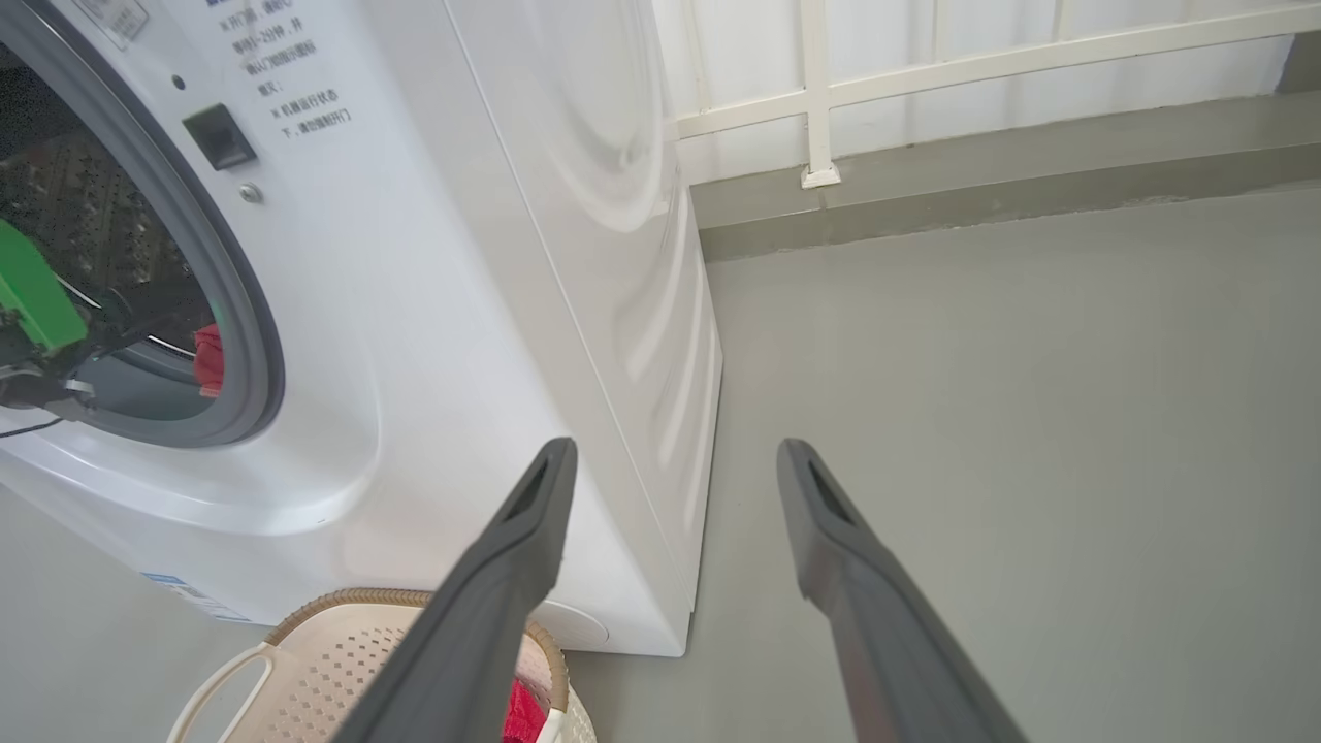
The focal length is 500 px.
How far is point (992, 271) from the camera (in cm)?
76.4
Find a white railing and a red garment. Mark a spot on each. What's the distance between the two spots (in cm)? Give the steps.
White railing: pixel (1025, 55), depth ~ 77.6 cm
Red garment: pixel (208, 362), depth ~ 34.1 cm
Offset in the image plane ~ 104.2 cm
Depth offset = 77.6 - 34.1 = 43.5 cm
Straight-line distance = sqrt(offset in the image plane**2 + depth offset**2) = sqrt(104.2**2 + 43.5**2) = 112.9 cm
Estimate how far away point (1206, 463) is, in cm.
44.7
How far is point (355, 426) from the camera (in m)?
0.30
